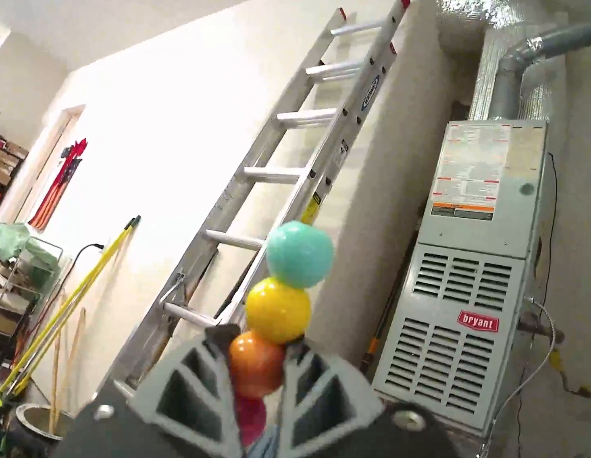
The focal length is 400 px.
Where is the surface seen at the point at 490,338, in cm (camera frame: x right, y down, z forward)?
(55.4, 30.8, 110.7)

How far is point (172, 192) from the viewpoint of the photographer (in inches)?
88.28

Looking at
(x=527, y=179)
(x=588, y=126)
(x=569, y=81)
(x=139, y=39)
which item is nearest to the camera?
(x=527, y=179)

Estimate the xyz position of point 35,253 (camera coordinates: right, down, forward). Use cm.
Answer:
(-184.0, 17.1, 254.3)

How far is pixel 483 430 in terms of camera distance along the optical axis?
101.9cm

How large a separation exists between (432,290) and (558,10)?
1.92 m

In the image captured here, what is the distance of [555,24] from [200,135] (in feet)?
6.32

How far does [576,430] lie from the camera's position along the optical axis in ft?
4.68

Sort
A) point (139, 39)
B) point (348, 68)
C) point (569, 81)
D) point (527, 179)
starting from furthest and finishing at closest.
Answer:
point (139, 39) > point (569, 81) > point (348, 68) > point (527, 179)

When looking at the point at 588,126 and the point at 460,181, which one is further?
the point at 588,126

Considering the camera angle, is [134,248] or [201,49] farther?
[201,49]

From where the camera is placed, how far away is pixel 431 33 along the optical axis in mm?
1996

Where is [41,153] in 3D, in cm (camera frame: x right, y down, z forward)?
(-296.8, -90.8, 420.7)

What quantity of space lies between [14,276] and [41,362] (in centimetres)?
78.8

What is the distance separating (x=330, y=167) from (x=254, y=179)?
34.2cm

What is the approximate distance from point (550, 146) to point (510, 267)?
55.1 cm

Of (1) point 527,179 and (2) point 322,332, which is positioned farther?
(2) point 322,332

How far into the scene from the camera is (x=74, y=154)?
11.199 ft

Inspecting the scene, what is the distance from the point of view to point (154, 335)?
1.33 metres

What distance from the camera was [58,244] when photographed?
9.337ft

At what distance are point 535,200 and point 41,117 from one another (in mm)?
5582

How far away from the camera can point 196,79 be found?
266.8 centimetres

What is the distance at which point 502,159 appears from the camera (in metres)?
1.31
